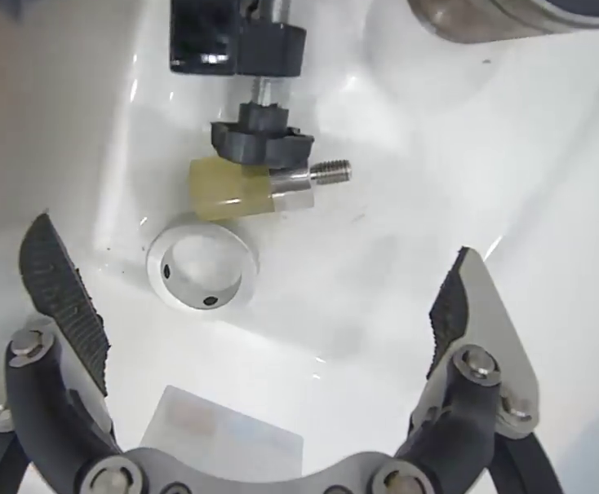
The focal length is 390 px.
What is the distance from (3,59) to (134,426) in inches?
8.77

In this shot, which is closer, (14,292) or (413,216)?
(14,292)

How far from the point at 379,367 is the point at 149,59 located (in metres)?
0.180

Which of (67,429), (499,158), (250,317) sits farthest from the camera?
(250,317)

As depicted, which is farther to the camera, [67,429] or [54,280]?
[54,280]

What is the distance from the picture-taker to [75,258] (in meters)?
0.170

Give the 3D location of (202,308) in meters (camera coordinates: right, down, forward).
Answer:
(-0.047, 0.030, 0.189)

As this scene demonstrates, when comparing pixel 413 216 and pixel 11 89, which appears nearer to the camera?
pixel 11 89

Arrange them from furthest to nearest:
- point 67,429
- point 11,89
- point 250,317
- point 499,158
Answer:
point 250,317
point 499,158
point 11,89
point 67,429

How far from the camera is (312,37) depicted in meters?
0.141

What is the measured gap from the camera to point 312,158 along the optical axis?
16.1cm

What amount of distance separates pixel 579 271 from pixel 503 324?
110 mm

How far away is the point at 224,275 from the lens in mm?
185

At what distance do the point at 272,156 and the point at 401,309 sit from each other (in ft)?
0.370

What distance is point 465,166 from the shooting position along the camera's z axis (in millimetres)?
164

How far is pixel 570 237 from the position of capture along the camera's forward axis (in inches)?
6.97

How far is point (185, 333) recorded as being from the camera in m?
0.202

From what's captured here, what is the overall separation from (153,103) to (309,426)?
0.192m

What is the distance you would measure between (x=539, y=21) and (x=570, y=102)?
0.085 m

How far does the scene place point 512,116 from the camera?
0.155 m

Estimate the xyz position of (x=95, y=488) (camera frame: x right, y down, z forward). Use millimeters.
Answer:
(-31, 38, 58)

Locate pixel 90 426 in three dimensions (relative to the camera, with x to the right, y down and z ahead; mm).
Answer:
(-39, 34, 69)

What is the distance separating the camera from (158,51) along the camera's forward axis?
5.56 inches
